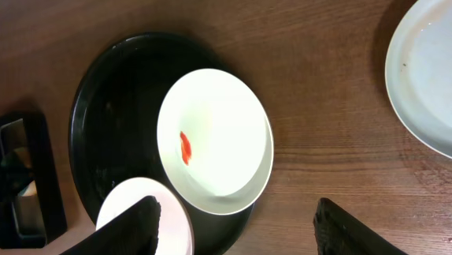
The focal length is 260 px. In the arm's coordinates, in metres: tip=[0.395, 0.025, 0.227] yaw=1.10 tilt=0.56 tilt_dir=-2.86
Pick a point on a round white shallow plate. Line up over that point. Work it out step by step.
Round white shallow plate: at (438, 56)
Where the gripper would land: (312, 139)
Offset right in the picture ≈ 0.123 m
Offset up in the picture ≈ 0.092 m
Picture right, in the arm's axes = (cos(yaw), sin(yaw)) = (cos(1.10), sin(1.10)) = (0.454, 0.891)
Picture up, in the arm's axes = (-sin(yaw), cos(yaw)) = (-0.891, 0.454)
Move = offset right × picture right + offset up × picture up = 0.123 × (0.454, 0.891) + 0.092 × (-0.891, 0.454) = (-0.026, 0.151) m
Target = tip + move = (0.395, 0.025) + (-0.026, 0.151) = (0.369, 0.176) m
Length of the move = √((-0.026)² + 0.151²) = 0.153 m
Lined up before moving (within 0.02 m)? 0.153 ≥ 0.02, so no
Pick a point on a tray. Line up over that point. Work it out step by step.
Tray: at (131, 76)
Where the gripper would land: (312, 139)
Offset right in the picture ≈ -0.287 m
Offset up in the picture ≈ 0.090 m
Picture right, in the arm's axes = (cos(yaw), sin(yaw)) = (cos(1.10), sin(1.10)) = (0.454, 0.891)
Picture up, in the arm's axes = (-sin(yaw), cos(yaw)) = (-0.891, 0.454)
Move = offset right × picture right + offset up × picture up = -0.287 × (0.454, 0.891) + 0.090 × (-0.891, 0.454) = (-0.210, -0.215) m
Target = tip + move = (0.395, 0.025) + (-0.210, -0.215) = (0.185, -0.190) m
Length of the move = √((-0.210)² + (-0.215)²) = 0.301 m
Lined up before moving (within 0.02 m)? 0.301 ≥ 0.02, so no
